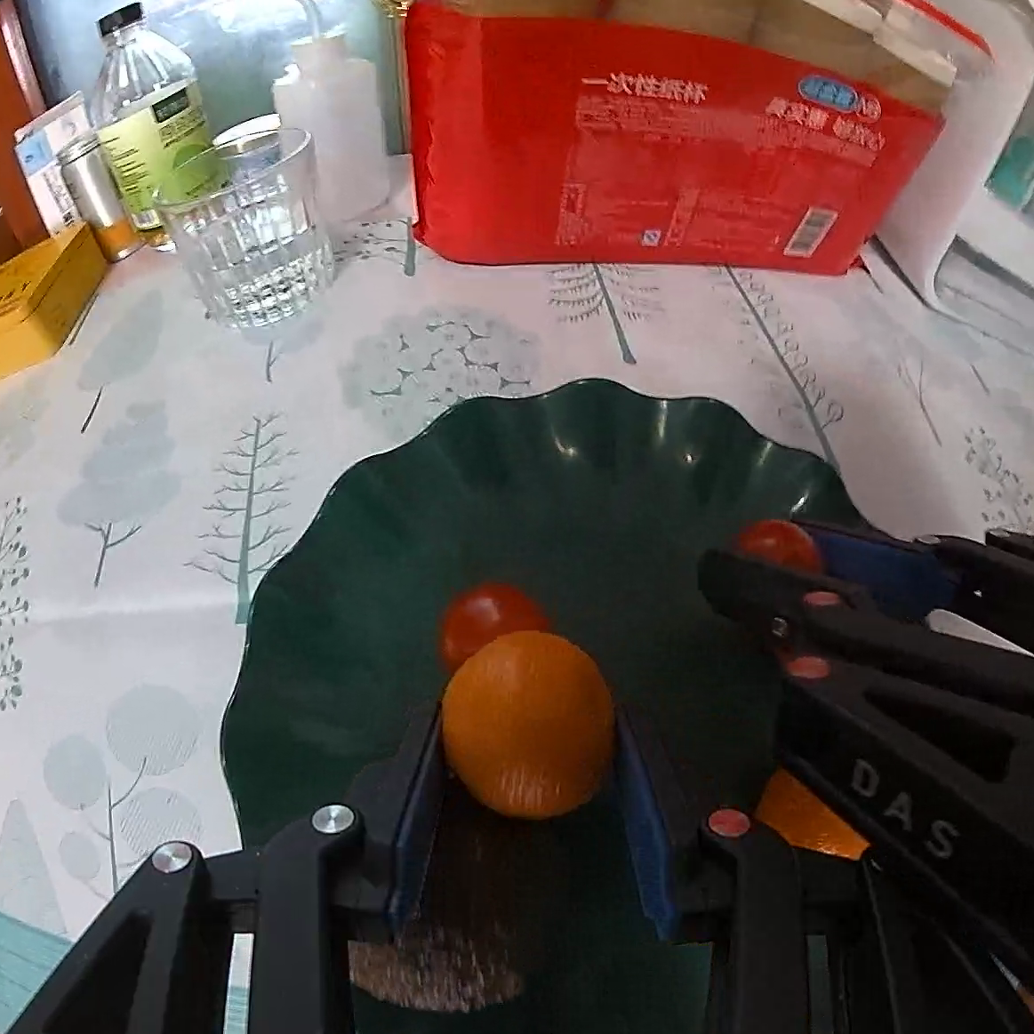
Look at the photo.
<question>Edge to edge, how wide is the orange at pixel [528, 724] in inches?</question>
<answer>1.3</answer>
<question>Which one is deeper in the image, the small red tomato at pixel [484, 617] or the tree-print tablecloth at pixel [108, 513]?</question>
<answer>tree-print tablecloth</answer>
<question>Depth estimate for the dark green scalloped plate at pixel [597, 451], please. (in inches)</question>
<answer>7.4</answer>
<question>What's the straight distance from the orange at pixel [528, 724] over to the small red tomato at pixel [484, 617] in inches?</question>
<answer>2.2</answer>
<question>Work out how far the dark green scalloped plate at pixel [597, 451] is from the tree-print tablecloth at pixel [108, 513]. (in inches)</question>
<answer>8.3</answer>
